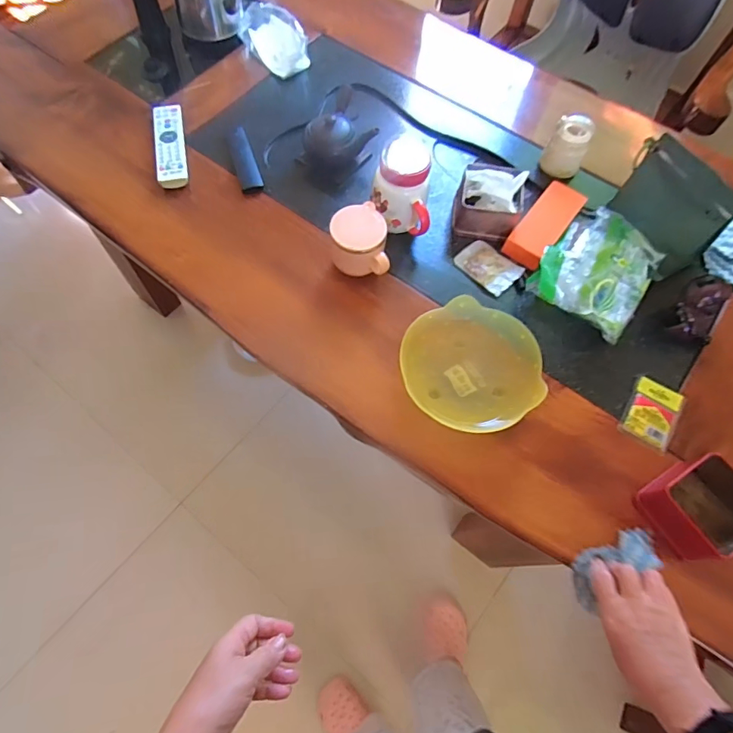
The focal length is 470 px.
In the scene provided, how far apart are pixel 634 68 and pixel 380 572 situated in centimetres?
150.8

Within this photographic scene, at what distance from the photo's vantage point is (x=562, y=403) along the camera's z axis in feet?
2.21

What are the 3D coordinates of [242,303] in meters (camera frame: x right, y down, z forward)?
(-0.192, -0.096, 0.709)

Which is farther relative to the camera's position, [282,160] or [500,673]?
[500,673]

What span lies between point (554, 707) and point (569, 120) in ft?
4.56

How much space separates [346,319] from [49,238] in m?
1.82

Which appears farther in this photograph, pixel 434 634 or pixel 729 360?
pixel 434 634

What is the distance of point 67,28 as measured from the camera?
102.7 cm

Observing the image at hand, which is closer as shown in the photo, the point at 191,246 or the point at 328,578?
the point at 191,246

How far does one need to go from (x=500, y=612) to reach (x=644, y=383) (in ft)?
3.06

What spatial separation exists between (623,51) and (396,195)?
3.386 feet

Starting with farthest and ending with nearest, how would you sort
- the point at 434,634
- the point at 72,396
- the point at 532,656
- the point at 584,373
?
the point at 72,396, the point at 532,656, the point at 434,634, the point at 584,373

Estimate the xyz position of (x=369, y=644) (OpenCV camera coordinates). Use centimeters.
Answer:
(0.4, 69.1, 113.0)

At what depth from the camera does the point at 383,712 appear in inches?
42.09

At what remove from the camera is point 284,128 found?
0.90 m

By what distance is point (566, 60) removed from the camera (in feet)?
4.66

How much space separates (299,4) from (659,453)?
3.665 ft

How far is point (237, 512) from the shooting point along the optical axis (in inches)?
48.15

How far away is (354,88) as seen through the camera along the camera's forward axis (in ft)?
2.90

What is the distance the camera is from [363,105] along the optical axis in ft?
2.97

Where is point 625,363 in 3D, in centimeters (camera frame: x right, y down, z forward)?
(38.5, -0.2, 71.9)

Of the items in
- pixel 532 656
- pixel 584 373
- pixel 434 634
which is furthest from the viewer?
pixel 532 656

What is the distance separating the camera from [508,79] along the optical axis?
3.519 ft
